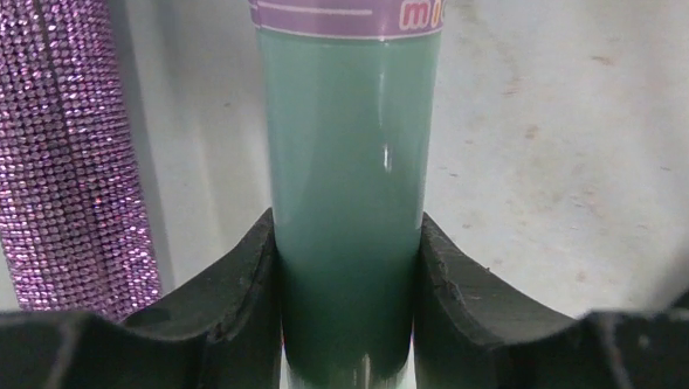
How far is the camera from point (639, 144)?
0.188 m

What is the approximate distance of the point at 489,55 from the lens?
17.6cm

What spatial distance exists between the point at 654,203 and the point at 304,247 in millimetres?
158

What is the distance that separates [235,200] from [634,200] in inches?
6.01

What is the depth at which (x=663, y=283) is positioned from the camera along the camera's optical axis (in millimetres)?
202

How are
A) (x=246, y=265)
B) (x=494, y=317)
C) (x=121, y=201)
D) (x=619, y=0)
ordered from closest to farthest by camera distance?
(x=494, y=317) → (x=246, y=265) → (x=121, y=201) → (x=619, y=0)

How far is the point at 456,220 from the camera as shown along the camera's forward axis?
188mm

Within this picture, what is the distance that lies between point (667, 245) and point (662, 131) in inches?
1.84

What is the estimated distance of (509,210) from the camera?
0.620 feet

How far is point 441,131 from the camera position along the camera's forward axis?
180mm

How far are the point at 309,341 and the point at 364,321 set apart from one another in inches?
0.56

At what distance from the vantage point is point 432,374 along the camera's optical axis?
10.4cm

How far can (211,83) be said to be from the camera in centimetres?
16.9

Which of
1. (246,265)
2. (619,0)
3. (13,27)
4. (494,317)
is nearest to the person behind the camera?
(494,317)

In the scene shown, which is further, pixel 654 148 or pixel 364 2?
pixel 654 148

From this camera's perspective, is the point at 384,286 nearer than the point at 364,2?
No

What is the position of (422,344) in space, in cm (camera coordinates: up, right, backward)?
(-3.3, 1.7, -11.2)

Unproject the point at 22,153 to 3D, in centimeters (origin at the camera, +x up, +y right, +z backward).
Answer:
(1.1, -8.4, -13.3)

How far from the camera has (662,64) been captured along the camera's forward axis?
7.17 inches

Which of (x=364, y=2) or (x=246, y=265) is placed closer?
(x=364, y=2)

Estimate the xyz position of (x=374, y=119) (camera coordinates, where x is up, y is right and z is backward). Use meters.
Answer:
(0.014, 0.006, -0.090)

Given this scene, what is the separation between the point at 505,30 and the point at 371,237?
0.366 ft

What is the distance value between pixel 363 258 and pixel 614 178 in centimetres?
13.4
